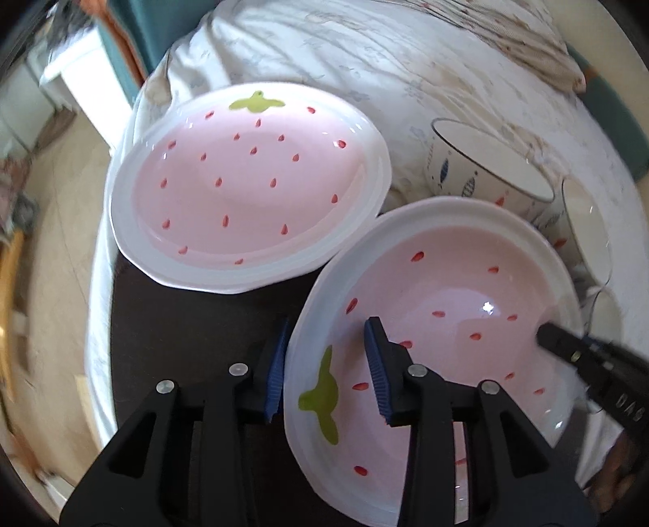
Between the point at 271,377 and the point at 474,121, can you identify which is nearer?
the point at 271,377

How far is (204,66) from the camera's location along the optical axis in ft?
0.669

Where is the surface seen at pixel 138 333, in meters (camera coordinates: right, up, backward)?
(-0.125, -0.049, -0.127)

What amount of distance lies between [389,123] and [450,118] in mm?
89

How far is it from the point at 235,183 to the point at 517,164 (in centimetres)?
23.1

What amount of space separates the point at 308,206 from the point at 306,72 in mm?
180

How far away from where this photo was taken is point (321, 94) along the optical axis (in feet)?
0.606

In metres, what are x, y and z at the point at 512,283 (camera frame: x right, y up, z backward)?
(0.126, -0.015, -0.134)

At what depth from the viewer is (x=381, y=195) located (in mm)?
138

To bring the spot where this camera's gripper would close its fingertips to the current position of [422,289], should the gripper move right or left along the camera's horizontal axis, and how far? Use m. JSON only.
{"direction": "right", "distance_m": 0.057}

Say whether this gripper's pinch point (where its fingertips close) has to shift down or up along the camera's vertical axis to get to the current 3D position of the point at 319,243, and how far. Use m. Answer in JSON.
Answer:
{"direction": "up", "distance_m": 0.043}

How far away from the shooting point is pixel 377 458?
0.333ft

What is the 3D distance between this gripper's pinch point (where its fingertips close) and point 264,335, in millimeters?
38

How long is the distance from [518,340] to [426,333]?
0.075 metres

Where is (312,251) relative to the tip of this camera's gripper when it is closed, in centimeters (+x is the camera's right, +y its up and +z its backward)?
(-0.7, 3.9, 0.9)

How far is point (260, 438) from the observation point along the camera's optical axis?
11.8cm

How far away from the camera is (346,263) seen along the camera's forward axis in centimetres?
11.3

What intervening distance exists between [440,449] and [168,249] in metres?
0.154

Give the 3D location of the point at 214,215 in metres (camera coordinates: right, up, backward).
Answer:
(-0.075, 0.030, -0.154)

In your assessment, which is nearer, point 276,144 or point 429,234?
point 429,234

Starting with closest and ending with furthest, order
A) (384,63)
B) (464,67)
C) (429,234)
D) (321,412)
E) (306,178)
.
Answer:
(321,412)
(429,234)
(306,178)
(384,63)
(464,67)

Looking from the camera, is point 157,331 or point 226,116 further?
point 226,116

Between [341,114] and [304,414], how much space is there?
0.207 m

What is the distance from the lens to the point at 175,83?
188mm

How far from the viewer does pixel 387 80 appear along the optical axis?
0.766 ft

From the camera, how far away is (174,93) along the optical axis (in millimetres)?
185

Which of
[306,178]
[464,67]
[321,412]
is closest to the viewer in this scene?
[321,412]
